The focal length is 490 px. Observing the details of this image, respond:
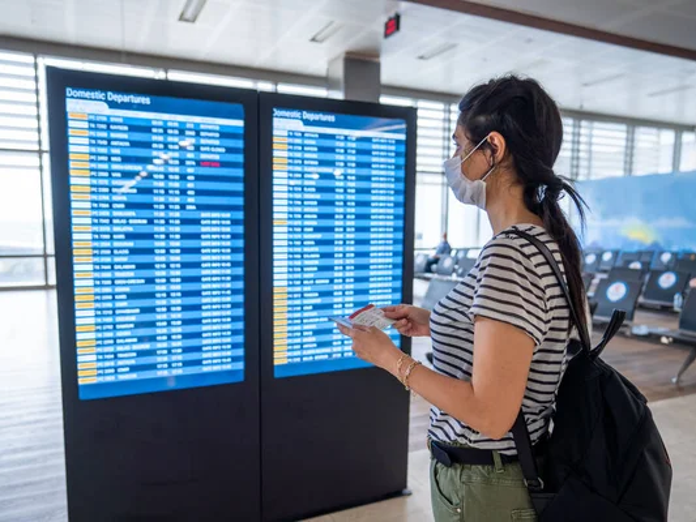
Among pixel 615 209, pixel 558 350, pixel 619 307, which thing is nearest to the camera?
pixel 558 350

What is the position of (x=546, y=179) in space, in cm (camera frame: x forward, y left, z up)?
(108, -44, 18)

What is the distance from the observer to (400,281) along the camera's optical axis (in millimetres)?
2472

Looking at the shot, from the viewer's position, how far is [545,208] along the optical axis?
112 centimetres

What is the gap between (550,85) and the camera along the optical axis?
10896 millimetres

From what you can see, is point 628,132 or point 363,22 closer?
point 363,22

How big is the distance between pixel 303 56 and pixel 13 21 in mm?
4779

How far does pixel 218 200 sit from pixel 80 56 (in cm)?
898

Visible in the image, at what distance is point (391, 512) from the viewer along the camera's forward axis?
8.11 ft

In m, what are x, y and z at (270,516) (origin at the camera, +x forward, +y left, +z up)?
(2.28, 0.36, -1.20)

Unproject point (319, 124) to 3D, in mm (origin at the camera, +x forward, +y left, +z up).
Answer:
(2192, 130, 615)

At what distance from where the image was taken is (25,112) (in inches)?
375

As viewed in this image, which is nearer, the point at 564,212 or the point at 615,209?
the point at 564,212

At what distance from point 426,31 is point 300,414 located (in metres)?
7.34

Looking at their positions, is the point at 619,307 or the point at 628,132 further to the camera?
the point at 628,132

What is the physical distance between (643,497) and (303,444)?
1598 millimetres

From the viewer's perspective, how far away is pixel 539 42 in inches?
323

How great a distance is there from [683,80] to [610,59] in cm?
284

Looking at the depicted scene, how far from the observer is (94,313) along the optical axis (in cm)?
188

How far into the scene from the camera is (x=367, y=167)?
2.33 m

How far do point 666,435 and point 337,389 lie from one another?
2756mm

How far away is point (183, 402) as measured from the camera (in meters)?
2.04

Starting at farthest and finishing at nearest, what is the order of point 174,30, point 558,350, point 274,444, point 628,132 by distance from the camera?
point 628,132 > point 174,30 > point 274,444 > point 558,350
